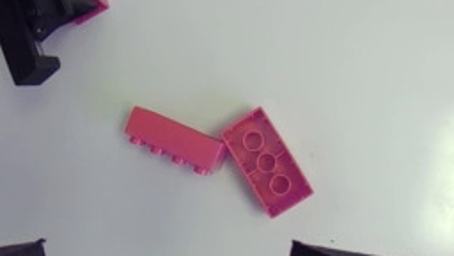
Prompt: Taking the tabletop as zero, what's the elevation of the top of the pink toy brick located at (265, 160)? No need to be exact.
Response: Its top is 1 in up.

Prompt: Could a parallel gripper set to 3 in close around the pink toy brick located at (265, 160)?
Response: Yes.

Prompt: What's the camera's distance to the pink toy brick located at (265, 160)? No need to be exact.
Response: Around 10 in.

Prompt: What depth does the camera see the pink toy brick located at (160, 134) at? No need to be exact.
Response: Close to 10 in.

